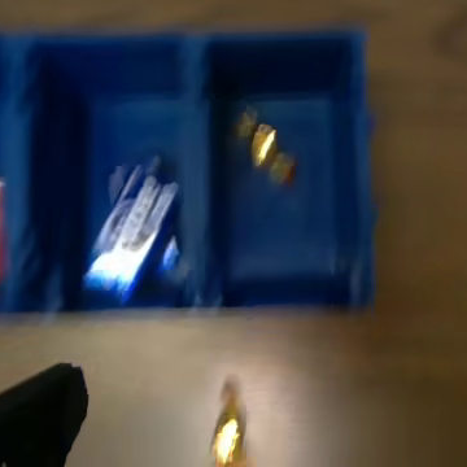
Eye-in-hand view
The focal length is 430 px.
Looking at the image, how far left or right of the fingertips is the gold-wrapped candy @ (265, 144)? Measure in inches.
left 0.8 inches
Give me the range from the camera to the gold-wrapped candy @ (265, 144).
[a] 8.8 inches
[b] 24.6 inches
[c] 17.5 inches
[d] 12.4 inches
d
